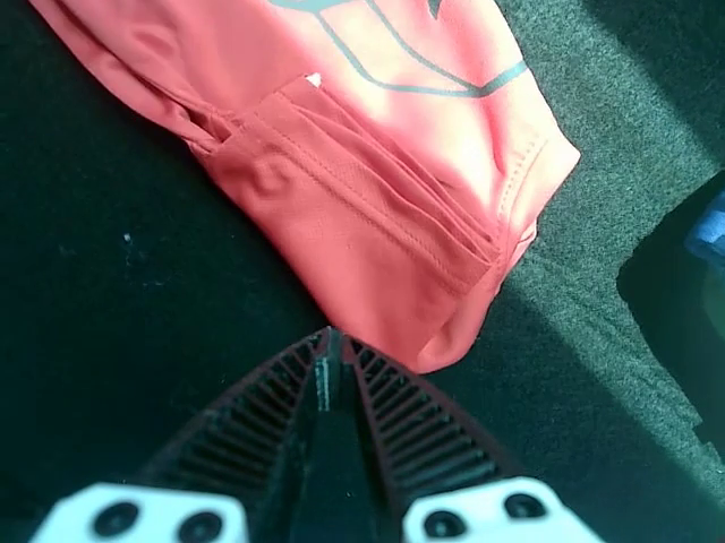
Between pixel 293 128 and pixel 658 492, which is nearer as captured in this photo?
pixel 293 128

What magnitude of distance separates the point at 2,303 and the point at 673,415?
1.127 feet

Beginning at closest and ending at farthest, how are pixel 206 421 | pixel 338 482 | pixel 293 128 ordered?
1. pixel 206 421
2. pixel 293 128
3. pixel 338 482

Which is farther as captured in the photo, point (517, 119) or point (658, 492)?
point (658, 492)

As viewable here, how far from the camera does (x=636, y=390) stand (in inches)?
10.82

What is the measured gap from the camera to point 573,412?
27.5 cm

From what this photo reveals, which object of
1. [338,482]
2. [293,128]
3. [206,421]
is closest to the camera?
[206,421]

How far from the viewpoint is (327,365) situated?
4.81 inches

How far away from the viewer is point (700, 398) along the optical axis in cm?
27.9

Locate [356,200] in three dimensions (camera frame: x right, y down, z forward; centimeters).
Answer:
(-0.9, -3.1, 22.0)

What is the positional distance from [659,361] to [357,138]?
0.196 metres

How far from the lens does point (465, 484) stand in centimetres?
8.4

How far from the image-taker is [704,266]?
257mm

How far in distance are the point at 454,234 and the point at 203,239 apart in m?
0.114

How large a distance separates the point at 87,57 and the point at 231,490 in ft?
0.659

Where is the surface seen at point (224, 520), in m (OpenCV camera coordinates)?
(-0.021, 0.035, 0.071)

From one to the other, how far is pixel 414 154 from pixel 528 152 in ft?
0.171

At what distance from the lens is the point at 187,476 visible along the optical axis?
83 millimetres

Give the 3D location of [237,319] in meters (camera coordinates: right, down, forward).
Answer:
(-0.067, 0.023, 0.247)

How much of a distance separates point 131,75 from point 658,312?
270 mm

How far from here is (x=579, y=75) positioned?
0.226 m

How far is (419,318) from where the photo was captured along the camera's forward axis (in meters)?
0.236
